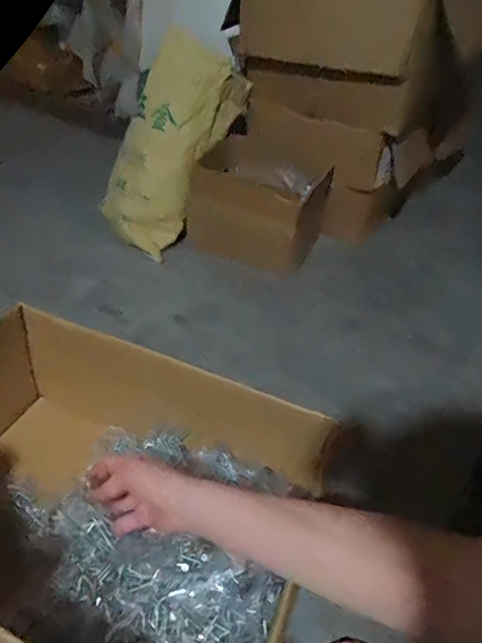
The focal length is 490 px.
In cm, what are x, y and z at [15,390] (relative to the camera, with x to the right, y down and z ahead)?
(-38.3, 11.7, 82.8)

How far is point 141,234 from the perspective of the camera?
4.054 feet

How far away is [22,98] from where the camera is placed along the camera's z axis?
1899 mm

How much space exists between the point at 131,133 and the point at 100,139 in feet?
2.202

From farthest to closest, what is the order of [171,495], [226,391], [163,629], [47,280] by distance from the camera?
[47,280] → [226,391] → [163,629] → [171,495]

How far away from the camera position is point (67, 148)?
1.778m

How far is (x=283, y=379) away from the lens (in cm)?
103.3

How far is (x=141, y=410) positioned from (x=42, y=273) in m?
0.580

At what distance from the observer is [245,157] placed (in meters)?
1.424

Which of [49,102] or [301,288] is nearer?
[301,288]

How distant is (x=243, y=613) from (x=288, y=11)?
1117 mm

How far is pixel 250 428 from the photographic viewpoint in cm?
68.9

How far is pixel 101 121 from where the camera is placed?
70.05 inches

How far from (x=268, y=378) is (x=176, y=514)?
0.565 meters

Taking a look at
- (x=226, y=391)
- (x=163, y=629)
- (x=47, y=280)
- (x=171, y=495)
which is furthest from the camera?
(x=47, y=280)

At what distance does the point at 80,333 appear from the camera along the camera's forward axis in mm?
751

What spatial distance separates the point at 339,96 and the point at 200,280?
1.691 feet

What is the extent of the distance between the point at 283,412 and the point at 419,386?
0.474m

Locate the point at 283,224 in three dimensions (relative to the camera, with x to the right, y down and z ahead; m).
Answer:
(0.099, -0.223, 1.124)

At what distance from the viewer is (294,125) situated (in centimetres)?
124.3

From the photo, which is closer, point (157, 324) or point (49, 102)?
point (157, 324)

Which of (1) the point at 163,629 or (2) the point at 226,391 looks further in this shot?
(2) the point at 226,391

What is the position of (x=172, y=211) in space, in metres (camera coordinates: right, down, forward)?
(-0.177, -0.284, 1.262)
